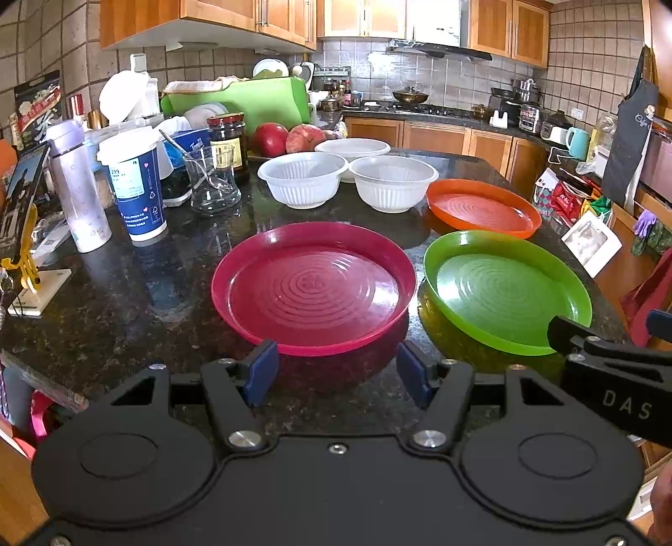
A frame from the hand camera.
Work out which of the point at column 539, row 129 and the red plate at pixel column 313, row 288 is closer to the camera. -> red plate at pixel column 313, row 288
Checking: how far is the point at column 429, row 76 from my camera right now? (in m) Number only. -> 2.5
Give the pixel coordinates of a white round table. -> White round table not visible.
